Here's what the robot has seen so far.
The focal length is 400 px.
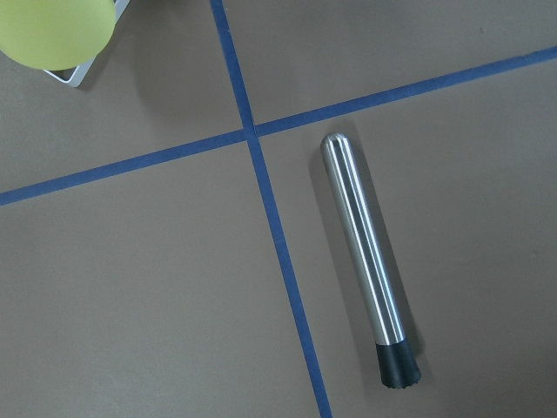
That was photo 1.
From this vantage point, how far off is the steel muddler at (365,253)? 12.7 inches
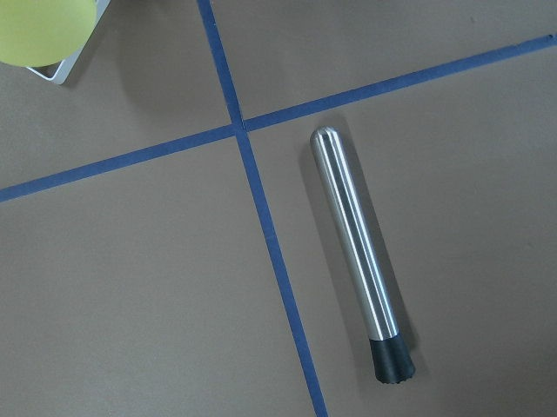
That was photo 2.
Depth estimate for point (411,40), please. 12.8 inches
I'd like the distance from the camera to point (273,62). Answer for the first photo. 13.1 inches
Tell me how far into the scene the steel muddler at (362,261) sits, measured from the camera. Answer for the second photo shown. 12.6 inches
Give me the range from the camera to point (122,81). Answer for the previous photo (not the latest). 13.0 inches
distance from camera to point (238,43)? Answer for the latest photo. 12.8 inches
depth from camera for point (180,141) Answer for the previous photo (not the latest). 13.2 inches
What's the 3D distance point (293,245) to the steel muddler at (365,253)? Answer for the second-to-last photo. 2.4 inches
